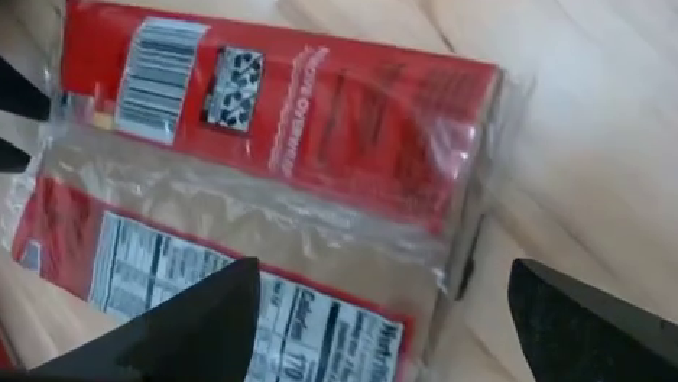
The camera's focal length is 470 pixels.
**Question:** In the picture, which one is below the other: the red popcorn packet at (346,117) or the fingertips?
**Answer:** the fingertips

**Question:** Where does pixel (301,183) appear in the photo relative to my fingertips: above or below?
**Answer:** above

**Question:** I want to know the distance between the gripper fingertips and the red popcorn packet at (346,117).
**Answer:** 0.041 m

